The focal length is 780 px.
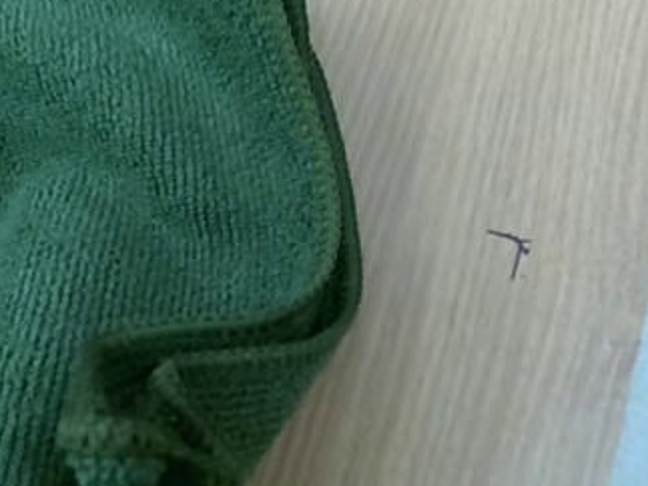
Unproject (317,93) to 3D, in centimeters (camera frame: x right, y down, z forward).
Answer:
(-0.2, -3.4, 17.9)

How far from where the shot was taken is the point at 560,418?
172 mm

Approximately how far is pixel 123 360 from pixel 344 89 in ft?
0.322

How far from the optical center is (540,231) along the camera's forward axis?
184 millimetres

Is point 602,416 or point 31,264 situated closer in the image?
point 31,264

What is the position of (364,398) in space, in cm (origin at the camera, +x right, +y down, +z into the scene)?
(0.9, 3.5, 17.4)

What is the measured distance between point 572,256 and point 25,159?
0.404 ft

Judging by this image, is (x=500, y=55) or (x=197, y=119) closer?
(x=197, y=119)

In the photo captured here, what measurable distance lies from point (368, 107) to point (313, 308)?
0.215 feet

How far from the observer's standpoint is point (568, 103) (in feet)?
0.630

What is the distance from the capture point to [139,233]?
0.482 ft

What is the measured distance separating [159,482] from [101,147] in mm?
83

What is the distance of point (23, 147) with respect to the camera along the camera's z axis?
0.164 meters

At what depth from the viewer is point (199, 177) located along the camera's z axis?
0.517 feet

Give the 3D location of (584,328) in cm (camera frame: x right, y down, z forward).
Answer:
(5.6, 1.9, 17.7)

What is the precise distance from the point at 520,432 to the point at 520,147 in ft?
0.215

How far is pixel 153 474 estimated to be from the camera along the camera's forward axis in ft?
0.326

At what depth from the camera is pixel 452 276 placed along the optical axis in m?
0.181

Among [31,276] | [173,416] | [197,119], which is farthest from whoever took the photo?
[197,119]

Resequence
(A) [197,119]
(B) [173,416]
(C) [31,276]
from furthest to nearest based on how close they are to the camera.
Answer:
(A) [197,119] → (C) [31,276] → (B) [173,416]

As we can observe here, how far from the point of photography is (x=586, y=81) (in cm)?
19.3

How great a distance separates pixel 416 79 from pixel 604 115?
0.044 metres
